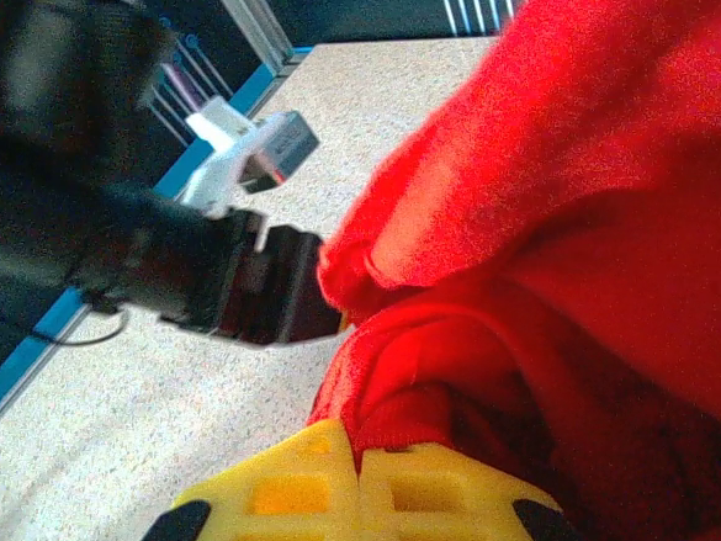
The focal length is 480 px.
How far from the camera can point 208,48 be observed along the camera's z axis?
70.0cm

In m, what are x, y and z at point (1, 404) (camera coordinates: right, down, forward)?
(-0.426, 0.160, 0.561)

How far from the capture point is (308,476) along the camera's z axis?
71mm

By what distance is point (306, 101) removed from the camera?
0.62 metres

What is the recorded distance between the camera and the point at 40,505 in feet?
1.38

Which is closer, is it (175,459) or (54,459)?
(175,459)

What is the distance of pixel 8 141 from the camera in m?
0.17

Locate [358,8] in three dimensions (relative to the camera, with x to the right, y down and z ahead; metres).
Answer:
(-0.003, -0.339, 0.617)

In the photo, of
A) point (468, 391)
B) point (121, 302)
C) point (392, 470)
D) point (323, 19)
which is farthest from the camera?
point (323, 19)

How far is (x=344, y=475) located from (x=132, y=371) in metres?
0.46

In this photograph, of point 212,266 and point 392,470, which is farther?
point 212,266

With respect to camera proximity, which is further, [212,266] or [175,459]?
[175,459]

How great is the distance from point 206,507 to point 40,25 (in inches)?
6.90

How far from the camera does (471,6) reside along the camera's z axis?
52.4 centimetres

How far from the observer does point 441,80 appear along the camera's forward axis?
1.707 ft

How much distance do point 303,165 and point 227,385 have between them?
0.26m

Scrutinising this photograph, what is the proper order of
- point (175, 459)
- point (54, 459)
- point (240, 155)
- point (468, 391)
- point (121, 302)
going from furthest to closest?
1. point (54, 459)
2. point (175, 459)
3. point (240, 155)
4. point (121, 302)
5. point (468, 391)

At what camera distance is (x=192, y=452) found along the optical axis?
0.38m

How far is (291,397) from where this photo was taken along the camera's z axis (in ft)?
1.22

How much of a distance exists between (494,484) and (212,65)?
2.512 feet

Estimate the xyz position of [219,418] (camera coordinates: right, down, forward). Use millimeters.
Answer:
(-114, 120, 390)

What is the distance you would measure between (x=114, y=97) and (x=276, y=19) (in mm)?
633

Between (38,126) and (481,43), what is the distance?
0.48m
